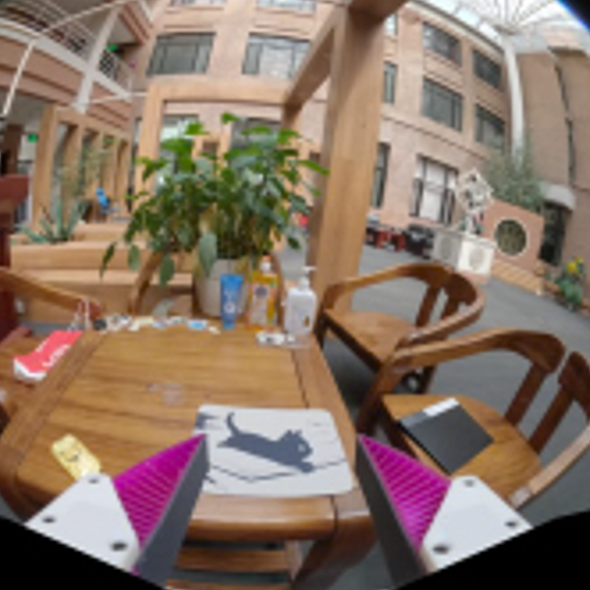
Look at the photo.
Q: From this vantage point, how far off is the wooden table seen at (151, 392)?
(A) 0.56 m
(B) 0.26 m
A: (A) 0.56 m
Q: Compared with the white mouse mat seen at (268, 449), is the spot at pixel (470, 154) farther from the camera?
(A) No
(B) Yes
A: (B) Yes
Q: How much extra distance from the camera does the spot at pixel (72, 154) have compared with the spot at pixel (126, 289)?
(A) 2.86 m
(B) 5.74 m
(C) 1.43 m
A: (A) 2.86 m
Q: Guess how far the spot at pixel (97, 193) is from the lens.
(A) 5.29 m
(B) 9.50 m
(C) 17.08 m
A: (A) 5.29 m
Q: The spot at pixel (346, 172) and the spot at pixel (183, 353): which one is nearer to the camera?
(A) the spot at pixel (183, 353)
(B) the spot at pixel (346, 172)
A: (A) the spot at pixel (183, 353)
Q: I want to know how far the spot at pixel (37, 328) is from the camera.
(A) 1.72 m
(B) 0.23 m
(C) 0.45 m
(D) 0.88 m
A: (A) 1.72 m
